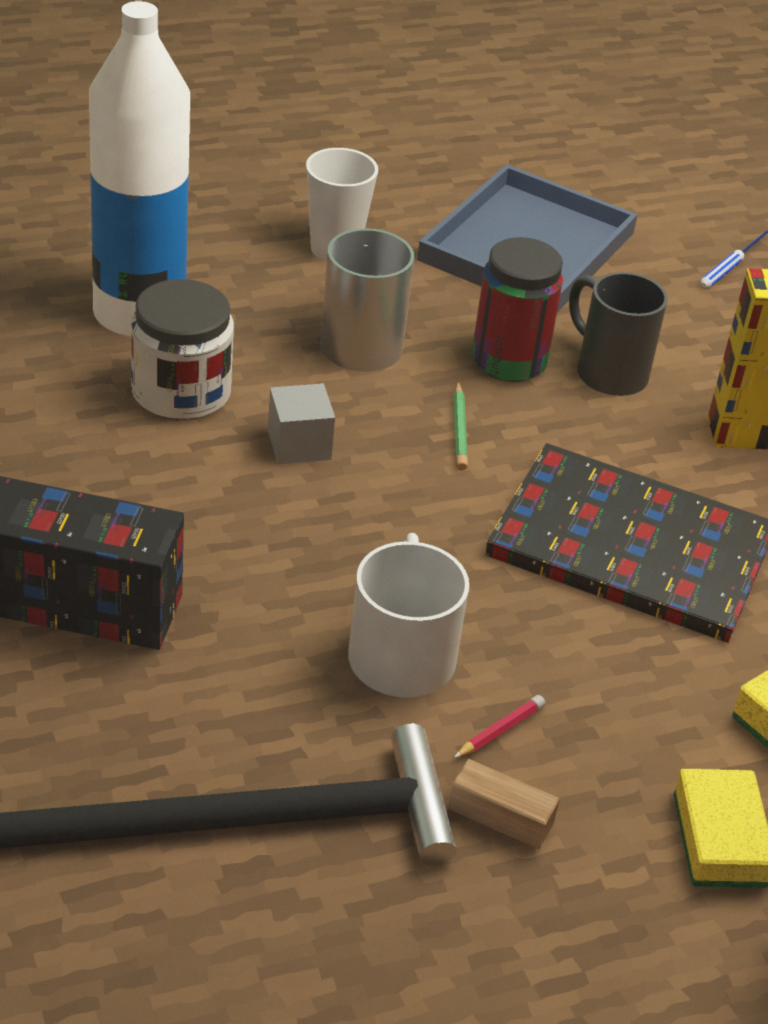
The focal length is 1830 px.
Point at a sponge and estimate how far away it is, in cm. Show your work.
Pixel: (723, 828)
Edges: (720, 770), (720, 886)
Size in the image = 886 - 770 = 116 px
Actual size ≈ 8.8 cm
Distance from the camera = focal length × actual size / size in the image = 1830 × 8.8 / 116 = 138.8 cm
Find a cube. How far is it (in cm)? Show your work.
Pixel: (301, 423)
Edges: (298, 385), (304, 461)
Size in the image = √((304 - 298)² + (461 - 385)²) = 76 px
Actual size ≈ 6.7 cm
Distance from the camera = focal length × actual size / size in the image = 1830 × 6.7 / 76 = 161.3 cm
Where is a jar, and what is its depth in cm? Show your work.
Pixel: (517, 309)
Edges: (505, 380), (529, 238)
Size in the image = √((529 - 505)² + (380 - 238)²) = 144 px
Actual size ≈ 13.3 cm
Distance from the camera = focal length × actual size / size in the image = 1830 × 13.3 / 144 = 169.0 cm
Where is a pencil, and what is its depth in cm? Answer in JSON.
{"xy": [460, 429], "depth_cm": 164.9}
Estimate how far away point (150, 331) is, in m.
1.582
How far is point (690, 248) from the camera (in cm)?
192.4
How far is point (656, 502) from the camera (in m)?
1.587
